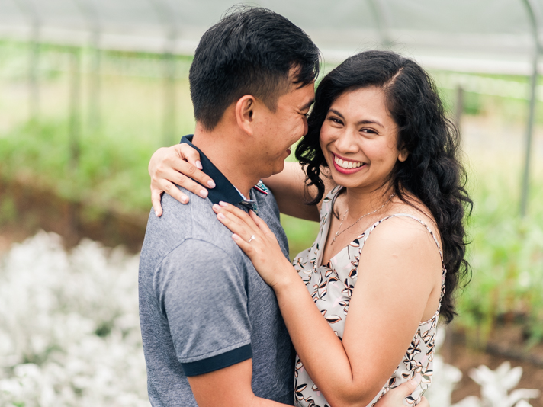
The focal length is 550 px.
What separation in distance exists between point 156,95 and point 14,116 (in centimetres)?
312

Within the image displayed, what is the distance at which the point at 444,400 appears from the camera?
2.96 m

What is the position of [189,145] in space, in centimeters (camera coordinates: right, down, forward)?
(-26, -18, 171)

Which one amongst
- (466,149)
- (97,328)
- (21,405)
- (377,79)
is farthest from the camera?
(466,149)

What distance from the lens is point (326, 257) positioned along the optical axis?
1937mm

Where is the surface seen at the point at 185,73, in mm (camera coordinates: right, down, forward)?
(-1292, -1957, 8260)

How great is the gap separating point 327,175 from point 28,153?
730 centimetres

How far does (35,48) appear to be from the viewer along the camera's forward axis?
882cm

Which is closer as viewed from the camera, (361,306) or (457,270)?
(361,306)

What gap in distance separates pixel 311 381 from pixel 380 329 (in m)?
0.33

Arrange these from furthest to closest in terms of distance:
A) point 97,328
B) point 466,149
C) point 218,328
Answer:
point 466,149, point 97,328, point 218,328

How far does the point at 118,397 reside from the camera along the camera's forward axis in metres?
2.88

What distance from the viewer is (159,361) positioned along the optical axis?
1642 mm

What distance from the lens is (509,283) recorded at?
4.40 metres

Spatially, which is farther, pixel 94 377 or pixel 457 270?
pixel 94 377

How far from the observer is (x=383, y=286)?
155 cm

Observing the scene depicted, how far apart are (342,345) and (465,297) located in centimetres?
320

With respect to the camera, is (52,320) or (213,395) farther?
(52,320)

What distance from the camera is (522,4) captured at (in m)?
3.91

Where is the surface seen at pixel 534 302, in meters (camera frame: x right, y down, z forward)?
(2.05, 0.78, 4.29)

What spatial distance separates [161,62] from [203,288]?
371 inches

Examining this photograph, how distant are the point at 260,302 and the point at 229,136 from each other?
50 cm

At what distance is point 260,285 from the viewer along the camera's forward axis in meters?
1.56
